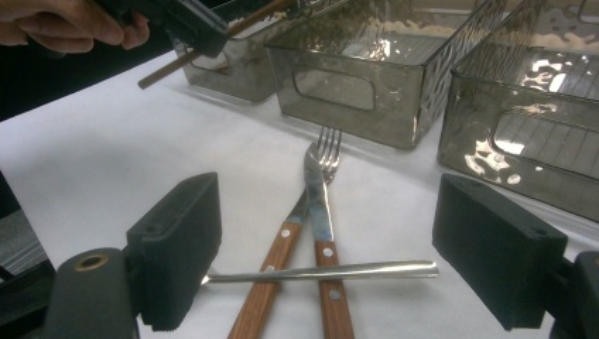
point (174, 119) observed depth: 366 mm
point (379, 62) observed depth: 222 mm
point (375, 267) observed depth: 167 mm
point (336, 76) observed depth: 256 mm
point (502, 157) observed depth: 199 mm
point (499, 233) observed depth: 75 mm
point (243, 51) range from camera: 320 mm
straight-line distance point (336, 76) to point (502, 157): 135 mm
